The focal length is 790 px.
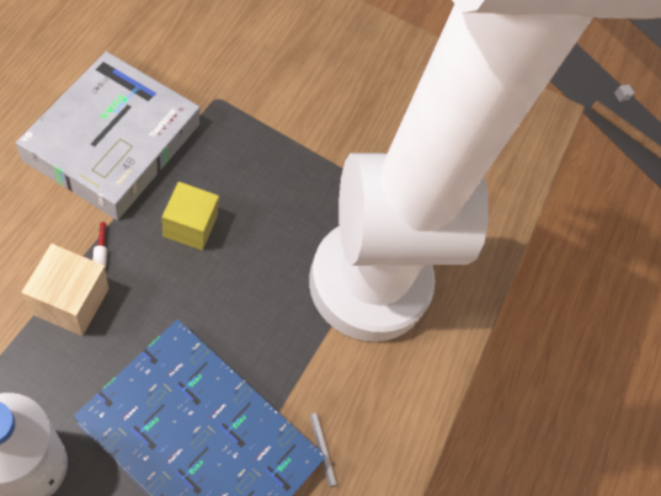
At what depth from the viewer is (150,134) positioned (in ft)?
2.661

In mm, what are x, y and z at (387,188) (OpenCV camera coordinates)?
(44, -46, 615)

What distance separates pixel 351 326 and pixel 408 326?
5.7 centimetres

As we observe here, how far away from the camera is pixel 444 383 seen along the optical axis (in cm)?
78.4

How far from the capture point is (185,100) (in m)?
0.838

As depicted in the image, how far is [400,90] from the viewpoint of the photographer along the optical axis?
3.082 ft

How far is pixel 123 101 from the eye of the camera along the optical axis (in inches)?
32.42

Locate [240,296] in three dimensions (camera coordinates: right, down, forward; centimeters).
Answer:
(-9.0, 4.8, 78.6)

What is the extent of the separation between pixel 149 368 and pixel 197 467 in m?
0.099

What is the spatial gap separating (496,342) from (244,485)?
1225mm

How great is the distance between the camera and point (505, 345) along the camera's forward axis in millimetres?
1819

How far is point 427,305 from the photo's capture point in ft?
2.568

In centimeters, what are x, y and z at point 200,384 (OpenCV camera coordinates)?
(-11.9, 12.4, 71.2)

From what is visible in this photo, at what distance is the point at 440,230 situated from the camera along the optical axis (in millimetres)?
635

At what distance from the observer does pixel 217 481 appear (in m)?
0.677

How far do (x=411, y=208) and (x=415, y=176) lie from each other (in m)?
0.039
